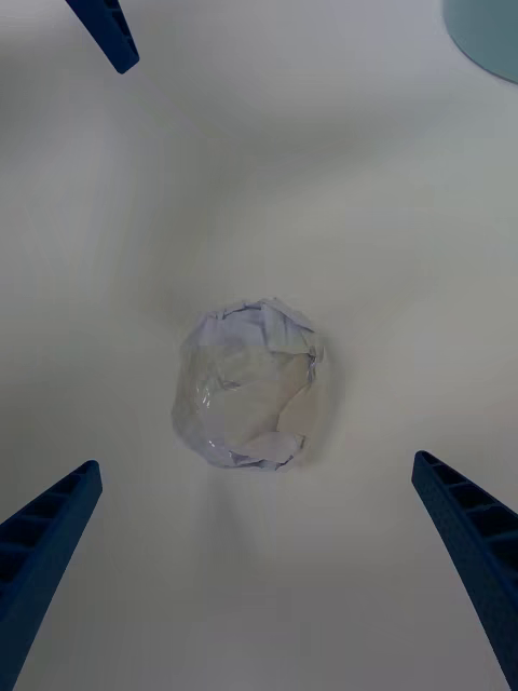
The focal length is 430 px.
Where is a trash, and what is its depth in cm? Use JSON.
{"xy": [243, 384], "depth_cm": 17.0}
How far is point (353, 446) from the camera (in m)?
0.22
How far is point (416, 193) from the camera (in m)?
0.26
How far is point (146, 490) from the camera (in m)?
0.23
